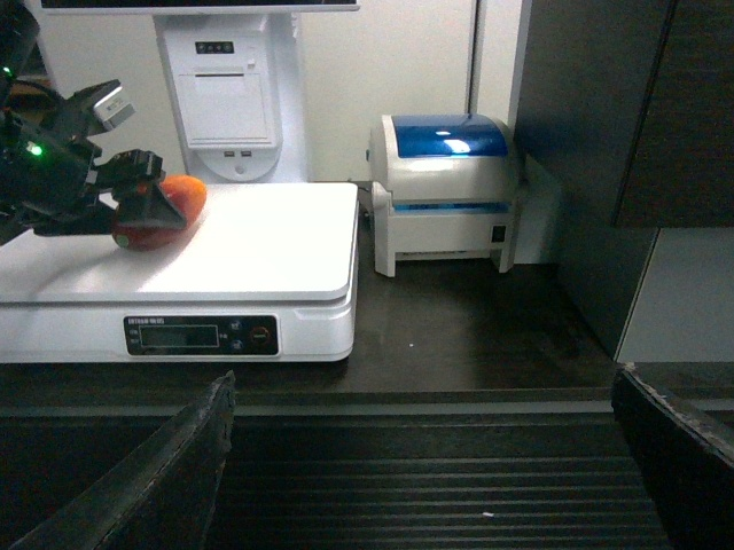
**How far is it from the spot at column 377, row 521 over to the dark cabinet at column 619, row 138 in centimeters?**
about 41.2 centimetres

**Which one is deeper in the image, the dark cabinet at column 619, row 138 or the spot at column 69, row 367?**
the spot at column 69, row 367

**Tell me how far into the scene the spot at column 632, row 262 sits, measured from the camera. Give it in centimeters.**
about 38.7 centimetres

**So how far away from us is the spot at column 437, row 323 in this picture in centimeters?**
about 49.0 centimetres

**Please determine how far apart the spot at column 21, row 445 and the spot at column 632, row 262 are. Give it in centimeters.**
about 55.8 centimetres

**Which sits closer to the camera, the spot at column 360, row 351 or the spot at column 76, row 152, in this frame?**
the spot at column 76, row 152

